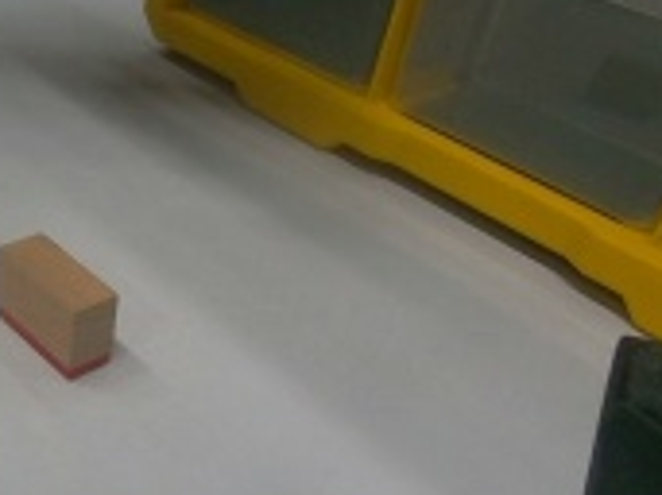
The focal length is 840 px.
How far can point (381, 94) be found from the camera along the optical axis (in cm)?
36.0

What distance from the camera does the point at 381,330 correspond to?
0.898 feet

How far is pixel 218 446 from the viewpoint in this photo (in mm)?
213

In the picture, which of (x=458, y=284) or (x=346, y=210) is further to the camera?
(x=346, y=210)

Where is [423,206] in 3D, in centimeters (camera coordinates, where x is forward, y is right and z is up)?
(34.9, 3.4, 1.5)

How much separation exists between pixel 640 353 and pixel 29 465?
0.15 m

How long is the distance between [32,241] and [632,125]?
7.82 inches

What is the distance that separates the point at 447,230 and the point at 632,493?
0.25 m

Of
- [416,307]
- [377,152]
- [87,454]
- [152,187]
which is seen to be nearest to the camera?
[87,454]

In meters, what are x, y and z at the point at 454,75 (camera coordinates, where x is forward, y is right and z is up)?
(0.341, 0.044, 0.064)

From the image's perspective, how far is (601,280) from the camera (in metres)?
0.31

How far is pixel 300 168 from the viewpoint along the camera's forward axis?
1.162 ft

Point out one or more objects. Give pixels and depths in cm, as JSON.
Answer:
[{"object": "small wooden block", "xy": [56, 307], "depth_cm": 21.2}]

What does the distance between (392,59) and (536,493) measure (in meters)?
0.19

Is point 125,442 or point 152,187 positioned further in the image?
point 152,187

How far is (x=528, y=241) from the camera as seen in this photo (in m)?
0.34

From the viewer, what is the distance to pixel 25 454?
19.4cm

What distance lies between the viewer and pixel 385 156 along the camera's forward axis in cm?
35.5
